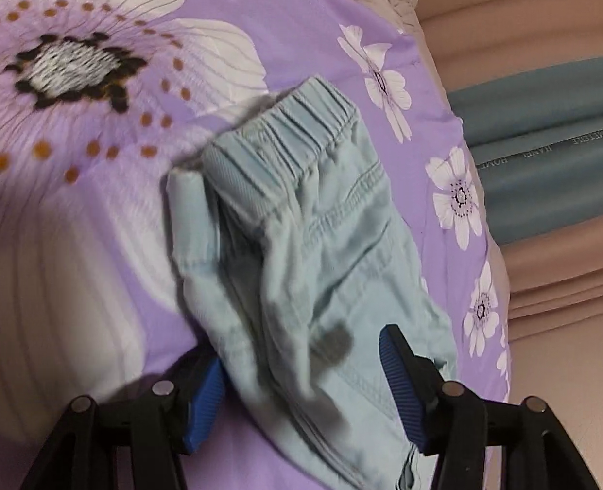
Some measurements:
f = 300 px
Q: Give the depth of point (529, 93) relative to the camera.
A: About 36.3 inches.
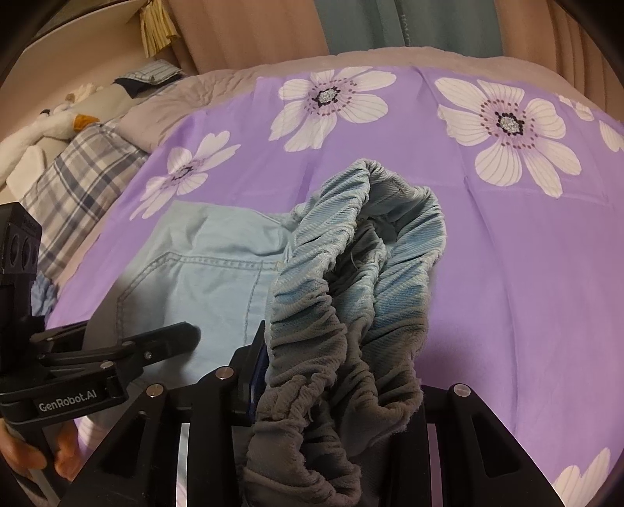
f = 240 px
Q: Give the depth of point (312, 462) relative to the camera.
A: About 2.3 inches.
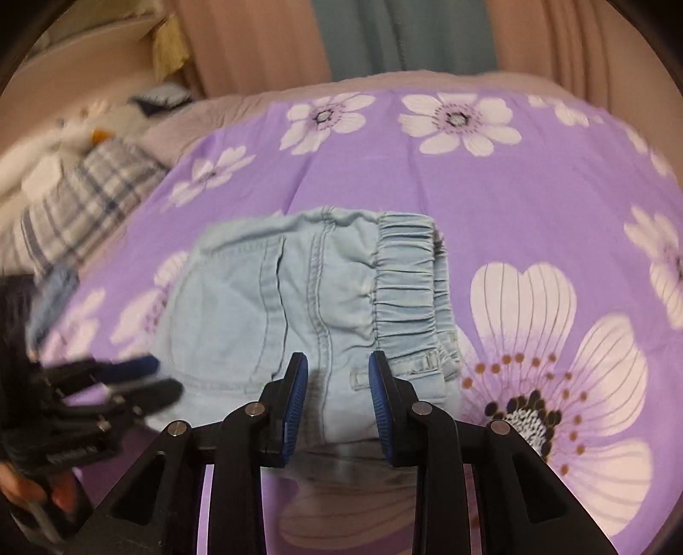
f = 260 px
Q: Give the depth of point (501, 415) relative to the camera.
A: About 4.0 inches.
